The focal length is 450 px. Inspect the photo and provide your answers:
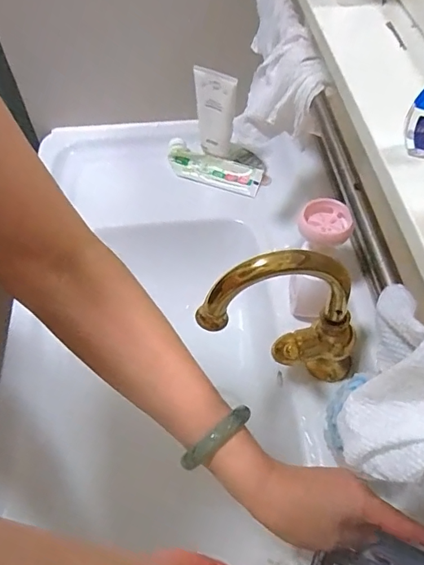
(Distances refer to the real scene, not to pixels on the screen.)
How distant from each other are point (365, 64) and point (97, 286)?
0.960ft

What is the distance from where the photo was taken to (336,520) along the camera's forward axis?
0.314 meters

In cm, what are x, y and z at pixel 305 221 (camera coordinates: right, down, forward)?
(11.0, -7.0, 52.7)

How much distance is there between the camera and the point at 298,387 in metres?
0.580

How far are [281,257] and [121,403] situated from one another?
1.140ft

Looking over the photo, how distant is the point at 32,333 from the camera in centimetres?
61.1

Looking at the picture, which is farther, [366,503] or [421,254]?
[366,503]

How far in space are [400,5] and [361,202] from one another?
19.5 centimetres

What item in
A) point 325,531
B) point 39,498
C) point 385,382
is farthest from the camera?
point 39,498

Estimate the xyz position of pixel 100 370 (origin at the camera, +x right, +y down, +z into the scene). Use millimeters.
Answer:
(-90, 72, 366)

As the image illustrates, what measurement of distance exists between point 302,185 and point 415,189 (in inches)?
18.46

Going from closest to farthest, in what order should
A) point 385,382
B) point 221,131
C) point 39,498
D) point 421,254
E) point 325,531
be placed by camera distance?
point 421,254, point 385,382, point 325,531, point 39,498, point 221,131

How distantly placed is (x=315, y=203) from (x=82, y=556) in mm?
429

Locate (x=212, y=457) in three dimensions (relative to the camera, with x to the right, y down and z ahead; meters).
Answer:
(0.000, 0.128, 0.326)

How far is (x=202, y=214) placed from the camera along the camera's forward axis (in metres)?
0.802

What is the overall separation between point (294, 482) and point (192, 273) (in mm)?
499

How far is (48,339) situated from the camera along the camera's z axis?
62.9 centimetres

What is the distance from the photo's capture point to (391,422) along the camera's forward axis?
28.6cm

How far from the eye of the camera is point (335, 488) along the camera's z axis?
0.325 metres

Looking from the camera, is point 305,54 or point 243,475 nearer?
point 243,475

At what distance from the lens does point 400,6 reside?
0.419m

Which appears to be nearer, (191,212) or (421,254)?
(421,254)

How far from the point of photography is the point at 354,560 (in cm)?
35.0
